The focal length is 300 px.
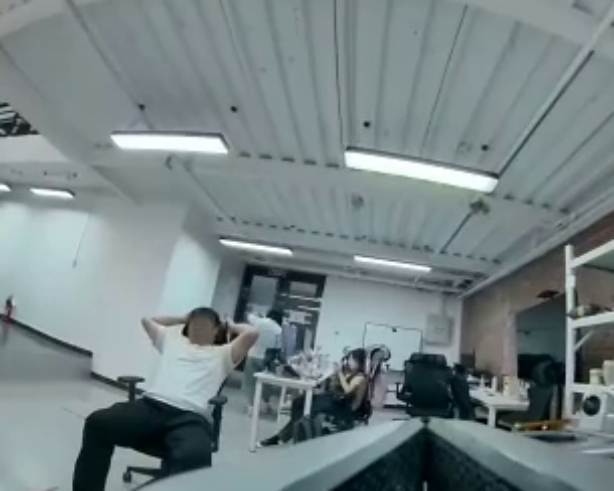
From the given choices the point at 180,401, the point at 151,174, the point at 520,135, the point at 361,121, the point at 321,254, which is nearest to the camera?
the point at 180,401

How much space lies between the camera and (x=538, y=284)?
2894mm

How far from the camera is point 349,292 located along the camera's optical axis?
5355 millimetres

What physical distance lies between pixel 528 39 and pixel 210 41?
211.8 centimetres

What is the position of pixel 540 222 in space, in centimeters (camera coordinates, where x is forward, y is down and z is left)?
(275.6, -33.0, -259.2)

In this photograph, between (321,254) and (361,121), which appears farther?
(321,254)

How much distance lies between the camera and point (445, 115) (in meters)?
2.10

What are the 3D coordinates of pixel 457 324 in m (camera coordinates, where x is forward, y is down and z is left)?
(4.665, 1.390, -2.540)

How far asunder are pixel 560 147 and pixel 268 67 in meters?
2.42

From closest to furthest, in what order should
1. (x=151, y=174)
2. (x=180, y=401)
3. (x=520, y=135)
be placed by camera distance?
1. (x=180, y=401)
2. (x=520, y=135)
3. (x=151, y=174)

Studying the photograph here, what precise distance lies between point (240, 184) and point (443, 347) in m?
4.03

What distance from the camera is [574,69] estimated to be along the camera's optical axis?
43.32 inches

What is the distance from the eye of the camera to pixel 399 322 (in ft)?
16.23

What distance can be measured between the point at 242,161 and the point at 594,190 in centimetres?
375.8

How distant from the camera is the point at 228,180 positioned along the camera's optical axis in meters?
4.09

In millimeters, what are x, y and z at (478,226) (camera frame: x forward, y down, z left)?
(3549, -295, -2199)

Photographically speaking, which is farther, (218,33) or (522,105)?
(218,33)

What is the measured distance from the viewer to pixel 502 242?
12.297 ft

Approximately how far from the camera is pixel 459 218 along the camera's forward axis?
11.509 feet

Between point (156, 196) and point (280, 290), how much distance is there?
259.5 cm

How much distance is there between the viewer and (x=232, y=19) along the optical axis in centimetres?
190.5

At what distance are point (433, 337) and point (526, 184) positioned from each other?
3172mm
